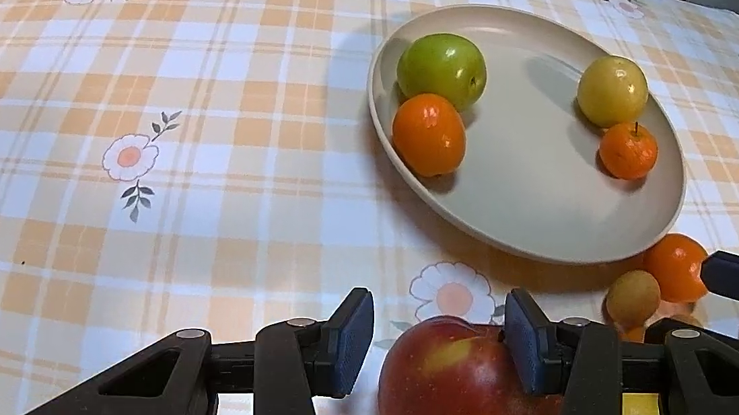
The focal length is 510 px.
Which vertical line of a 3x3 composition grid lies closer to the plate near (531, 189): left or right?
(A) left
(B) right
=> B
For someone facing the lens head-on, which arm, left or right, would have to reach across their body to touch the plate near (531, 189)?
(A) left
(B) right
=> B
From the camera's view, can you rule out the orange near (426, 128) being to the left of the yellow fruit near (613, 89)?
(A) yes
(B) no
=> B
If a pointer landed on the green apple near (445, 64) when it was meant for the yellow fruit near (613, 89), which direction would correct it, right or left?
(A) left
(B) right
=> B
